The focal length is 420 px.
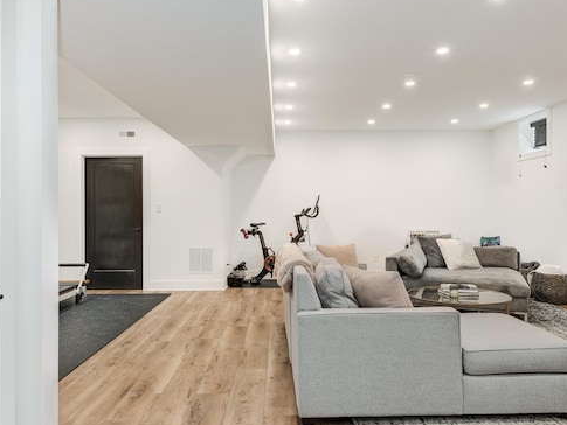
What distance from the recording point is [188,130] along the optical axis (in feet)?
17.8

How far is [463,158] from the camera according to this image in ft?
24.9

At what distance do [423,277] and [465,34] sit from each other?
2.84 meters

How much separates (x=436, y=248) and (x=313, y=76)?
2862mm

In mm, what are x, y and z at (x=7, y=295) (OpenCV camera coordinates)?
(-962, 293, 1477)

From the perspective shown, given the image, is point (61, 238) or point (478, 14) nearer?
point (478, 14)

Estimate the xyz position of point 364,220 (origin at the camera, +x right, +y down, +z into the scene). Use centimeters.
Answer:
(146, 14, 755)

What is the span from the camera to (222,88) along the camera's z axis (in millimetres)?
3601

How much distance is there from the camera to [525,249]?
21.5 feet

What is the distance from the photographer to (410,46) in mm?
3783

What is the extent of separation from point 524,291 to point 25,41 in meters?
4.94

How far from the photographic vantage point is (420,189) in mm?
7562

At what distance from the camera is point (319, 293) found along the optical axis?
8.33ft

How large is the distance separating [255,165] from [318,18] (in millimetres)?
4509

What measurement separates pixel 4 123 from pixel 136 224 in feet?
18.5

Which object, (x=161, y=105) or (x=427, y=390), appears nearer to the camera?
(x=427, y=390)

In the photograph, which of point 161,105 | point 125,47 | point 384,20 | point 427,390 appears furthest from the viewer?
point 161,105

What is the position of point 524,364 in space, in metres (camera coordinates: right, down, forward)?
(1.32, 0.84, 2.26)

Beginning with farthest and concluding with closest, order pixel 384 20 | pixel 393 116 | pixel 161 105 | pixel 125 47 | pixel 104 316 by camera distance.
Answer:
pixel 393 116, pixel 104 316, pixel 161 105, pixel 384 20, pixel 125 47

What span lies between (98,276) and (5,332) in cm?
576

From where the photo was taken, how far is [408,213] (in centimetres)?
754

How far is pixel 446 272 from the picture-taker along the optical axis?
5.16 metres

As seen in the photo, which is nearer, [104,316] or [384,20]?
[384,20]
